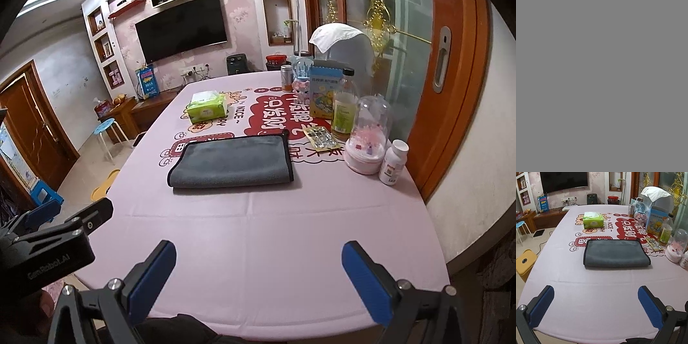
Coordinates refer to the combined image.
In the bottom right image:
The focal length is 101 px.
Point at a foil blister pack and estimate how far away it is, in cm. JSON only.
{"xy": [654, 244], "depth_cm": 51.2}
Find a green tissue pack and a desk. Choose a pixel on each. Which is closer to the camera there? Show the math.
Green tissue pack: at (593, 222), depth ~ 62.6 cm
Desk: at (605, 294), depth ~ 34.5 cm
Compare the depths: 34.5 < 62.6
Closer: desk
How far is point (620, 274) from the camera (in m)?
0.40
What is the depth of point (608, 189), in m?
1.80
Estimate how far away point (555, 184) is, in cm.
172.6
